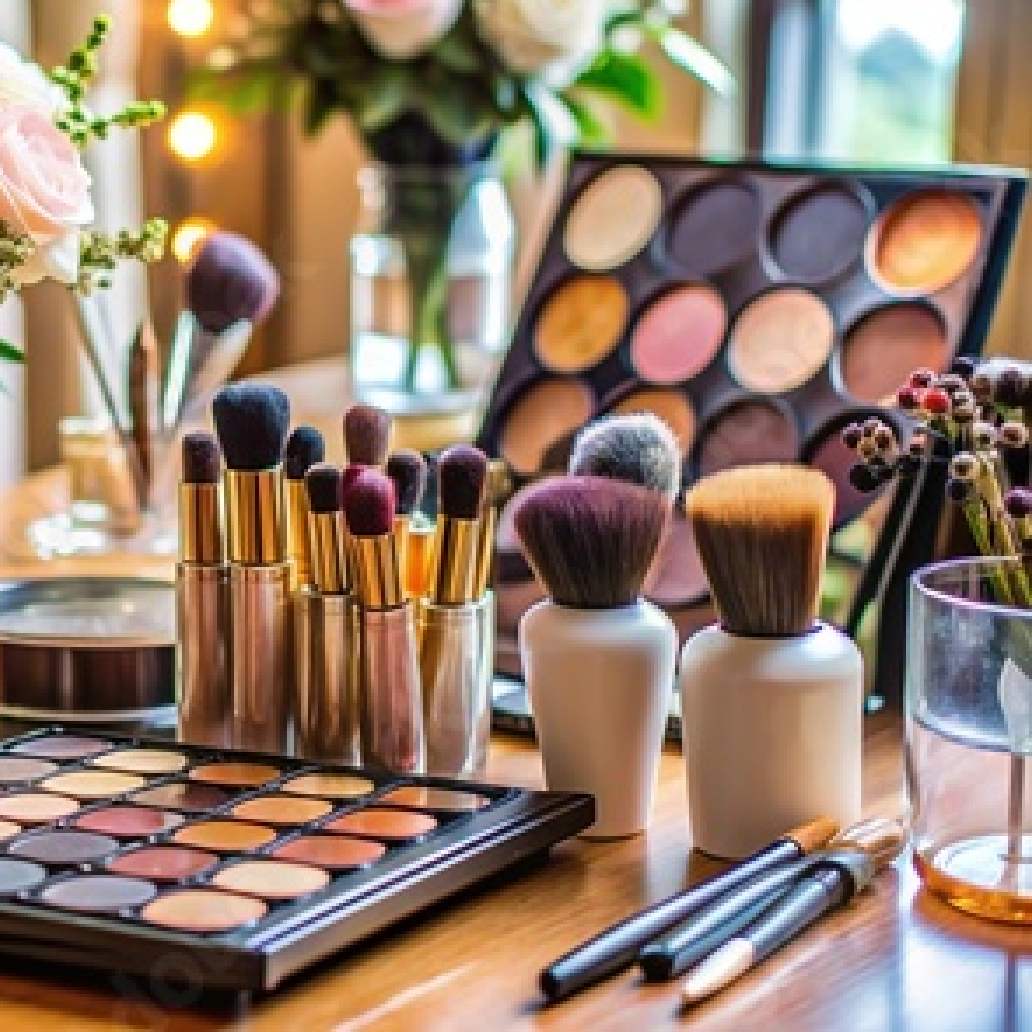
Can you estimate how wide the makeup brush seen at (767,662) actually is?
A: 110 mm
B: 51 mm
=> B
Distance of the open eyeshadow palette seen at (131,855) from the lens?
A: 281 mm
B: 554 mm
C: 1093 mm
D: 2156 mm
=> C
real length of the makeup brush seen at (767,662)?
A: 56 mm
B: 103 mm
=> B
